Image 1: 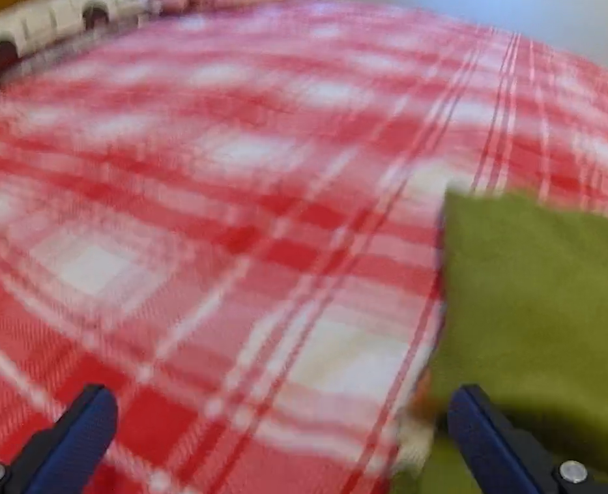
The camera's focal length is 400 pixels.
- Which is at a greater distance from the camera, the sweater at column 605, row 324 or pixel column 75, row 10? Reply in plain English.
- The more distant is pixel column 75, row 10.
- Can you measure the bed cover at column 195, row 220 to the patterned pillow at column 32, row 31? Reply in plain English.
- ~31.4 inches
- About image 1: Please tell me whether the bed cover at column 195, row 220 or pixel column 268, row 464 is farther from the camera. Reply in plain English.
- the bed cover at column 195, row 220
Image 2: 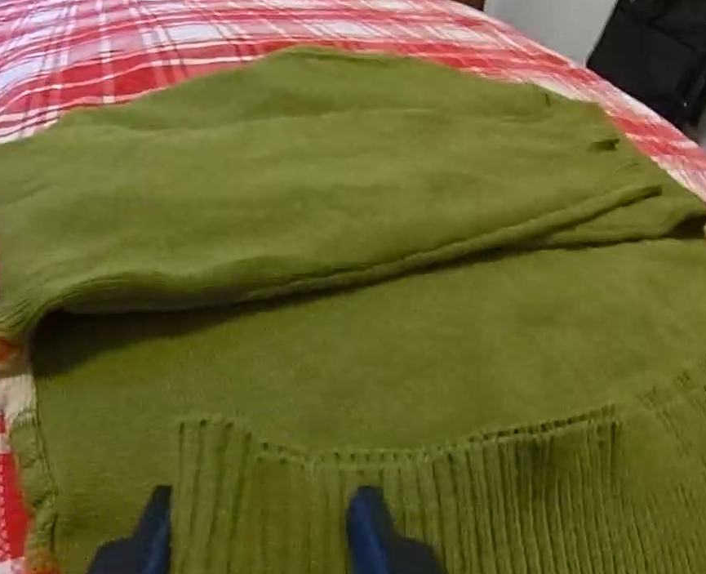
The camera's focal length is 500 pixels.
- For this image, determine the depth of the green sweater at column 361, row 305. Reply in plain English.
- I'd say 6.7 inches.
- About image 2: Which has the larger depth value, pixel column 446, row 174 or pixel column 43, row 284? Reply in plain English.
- My answer is pixel column 446, row 174.
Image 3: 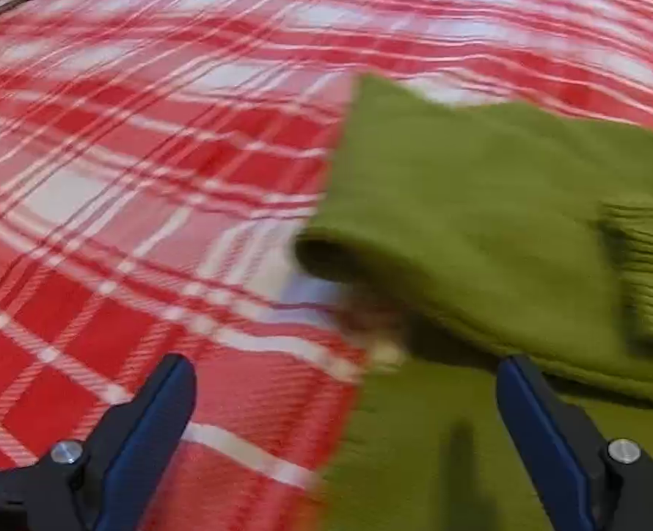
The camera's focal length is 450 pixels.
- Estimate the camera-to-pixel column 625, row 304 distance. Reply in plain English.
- I'd estimate 5.8 inches.
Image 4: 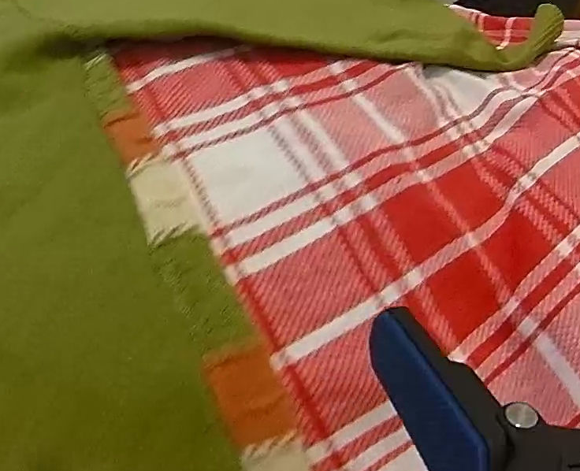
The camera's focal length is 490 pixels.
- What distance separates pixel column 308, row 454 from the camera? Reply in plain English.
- Roughly 6.6 inches.
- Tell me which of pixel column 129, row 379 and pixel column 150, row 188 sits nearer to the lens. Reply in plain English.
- Looks like pixel column 129, row 379.
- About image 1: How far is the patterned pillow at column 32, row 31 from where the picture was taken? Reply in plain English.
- 25.0 inches or so.
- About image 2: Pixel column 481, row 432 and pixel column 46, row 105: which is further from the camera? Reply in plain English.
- Pixel column 46, row 105 is farther.
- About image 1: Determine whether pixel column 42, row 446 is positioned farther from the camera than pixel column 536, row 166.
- nope
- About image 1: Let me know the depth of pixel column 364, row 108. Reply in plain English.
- 15.8 inches or so.
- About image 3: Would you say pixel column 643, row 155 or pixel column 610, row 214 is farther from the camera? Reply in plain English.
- Pixel column 643, row 155 is deeper.
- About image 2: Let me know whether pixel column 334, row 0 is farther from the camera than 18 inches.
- yep
